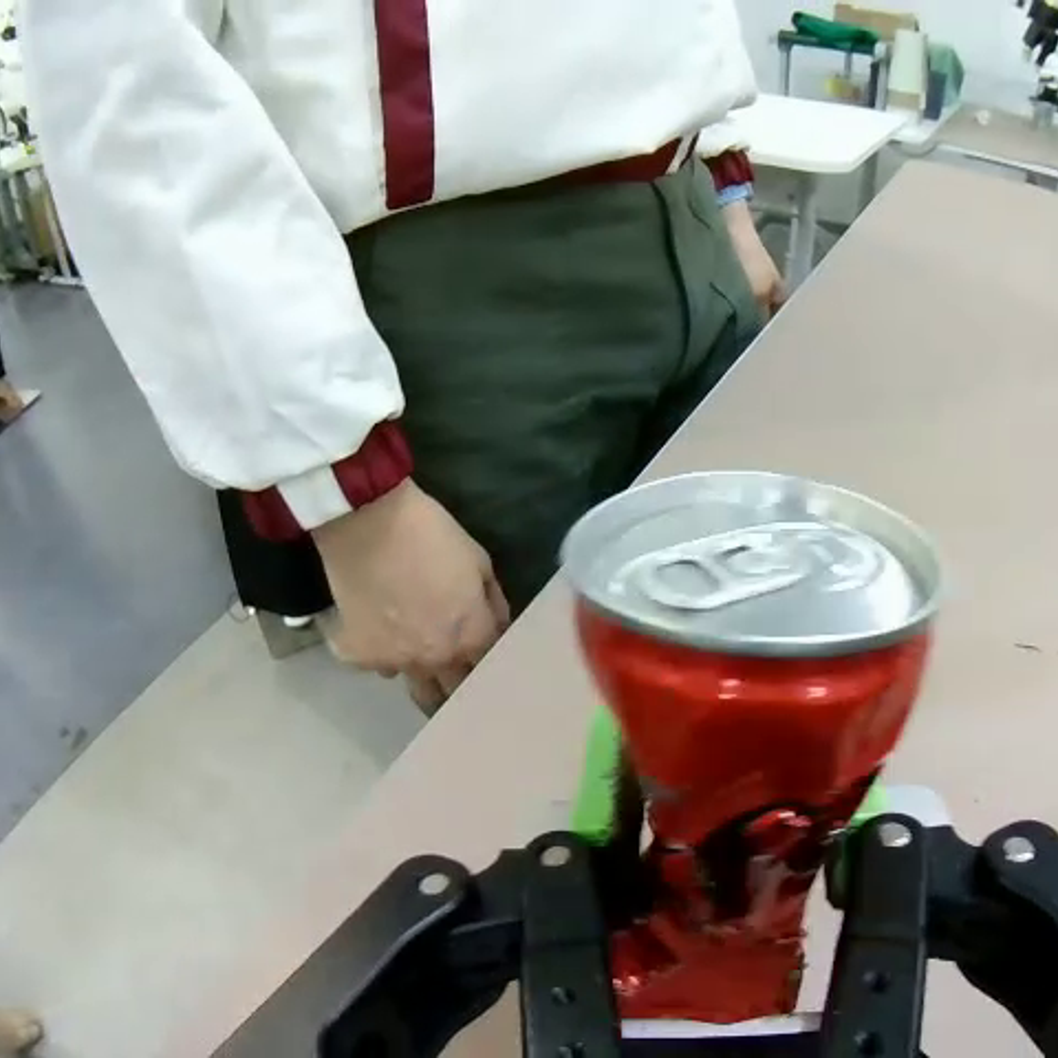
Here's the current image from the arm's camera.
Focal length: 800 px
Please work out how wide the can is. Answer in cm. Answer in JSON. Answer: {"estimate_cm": 4.3}
